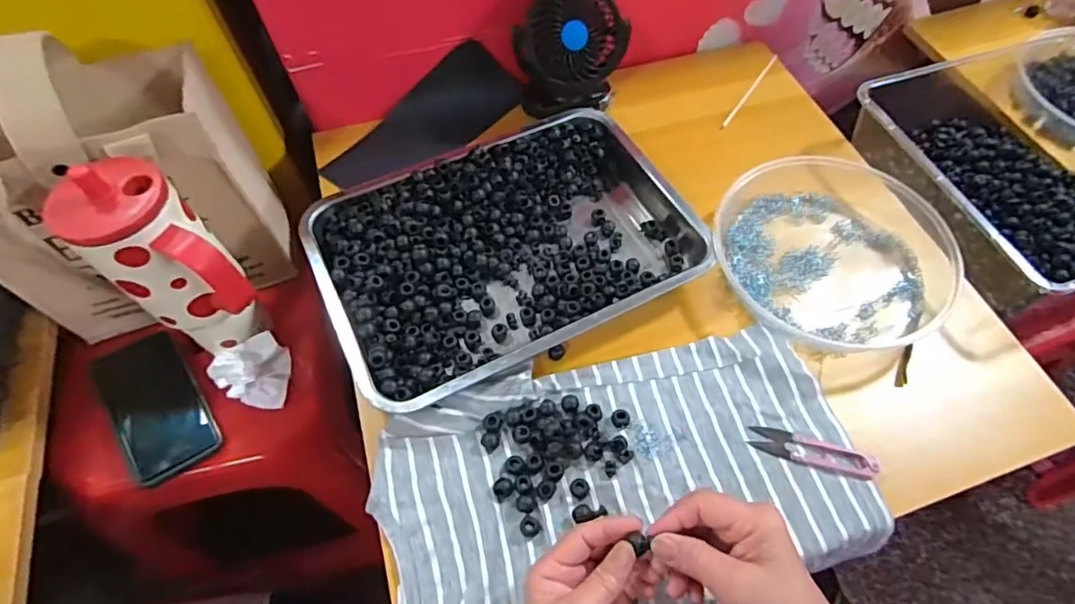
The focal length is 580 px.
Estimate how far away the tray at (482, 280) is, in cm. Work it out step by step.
Endpoints: (334, 336), (681, 196)
Actual span: about 36.7 cm
Apparent span = sqrt((681 - 334)^2 + (336 - 196)^2) = 374 px
Distance = focal length * actual span / apparent span = 580 * 36.7 / 374 = 56.9 cm
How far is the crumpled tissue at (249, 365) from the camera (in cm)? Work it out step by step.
Endpoints: (207, 369), (291, 369)
Actual span: about 8.6 cm
Apparent span = 291 - 207 = 84 px
Distance = focal length * actual span / apparent span = 580 * 8.6 / 84 = 59.4 cm
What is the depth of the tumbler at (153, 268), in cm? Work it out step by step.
Endpoints: (69, 169), (259, 333)
Actual span: about 22.1 cm
Apparent span = sqrt((259 - 69)^2 + (333 - 169)^2) = 251 px
Distance = focal length * actual span / apparent span = 580 * 22.1 / 251 = 51.1 cm
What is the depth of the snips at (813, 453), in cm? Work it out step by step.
Endpoints: (748, 434), (878, 473)
Actual span: about 11.3 cm
Apparent span = sqrt((878 - 748)^2 + (473 - 434)^2) = 136 px
Distance = focal length * actual span / apparent span = 580 * 11.3 / 136 = 48.2 cm
